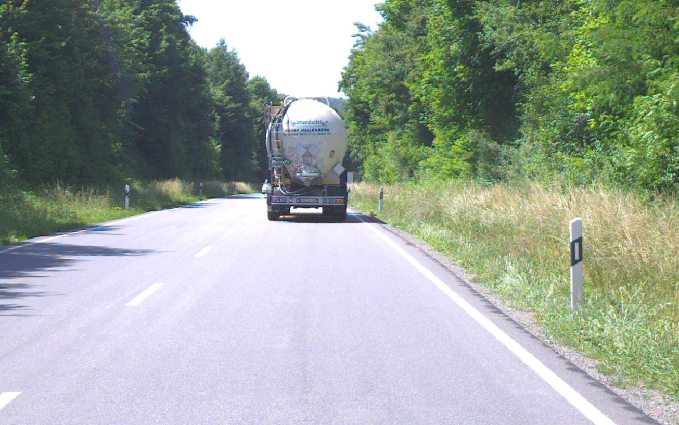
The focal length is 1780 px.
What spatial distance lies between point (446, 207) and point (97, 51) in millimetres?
34777

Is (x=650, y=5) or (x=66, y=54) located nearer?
(x=650, y=5)

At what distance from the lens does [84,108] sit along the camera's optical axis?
262 ft

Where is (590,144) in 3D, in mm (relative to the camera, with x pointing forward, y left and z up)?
(47974, -6765, 1828)

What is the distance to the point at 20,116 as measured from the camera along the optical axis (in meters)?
66.1

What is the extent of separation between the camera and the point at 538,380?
13.1 meters

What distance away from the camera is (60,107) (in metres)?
73.4

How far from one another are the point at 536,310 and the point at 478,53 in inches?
1659

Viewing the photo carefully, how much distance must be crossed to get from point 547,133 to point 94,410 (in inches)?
1774

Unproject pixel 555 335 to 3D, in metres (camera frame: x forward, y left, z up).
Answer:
(17.38, -2.10, -1.19)

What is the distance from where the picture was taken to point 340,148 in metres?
53.9

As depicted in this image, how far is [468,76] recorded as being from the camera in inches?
2557

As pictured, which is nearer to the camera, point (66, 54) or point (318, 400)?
point (318, 400)

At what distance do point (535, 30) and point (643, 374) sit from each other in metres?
40.3

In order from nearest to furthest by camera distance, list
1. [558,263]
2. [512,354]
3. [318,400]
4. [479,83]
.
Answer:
[318,400] → [512,354] → [558,263] → [479,83]

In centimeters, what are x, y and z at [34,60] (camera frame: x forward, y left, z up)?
(6691, 1145, 567)

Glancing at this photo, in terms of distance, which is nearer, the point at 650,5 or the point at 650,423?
the point at 650,423

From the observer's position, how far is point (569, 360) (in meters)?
14.4

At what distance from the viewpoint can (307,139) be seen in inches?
2119

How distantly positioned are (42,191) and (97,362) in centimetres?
4759

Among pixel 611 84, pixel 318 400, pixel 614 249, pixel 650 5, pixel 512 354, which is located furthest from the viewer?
pixel 611 84

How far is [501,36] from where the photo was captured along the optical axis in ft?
184

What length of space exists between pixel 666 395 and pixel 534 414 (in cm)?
184
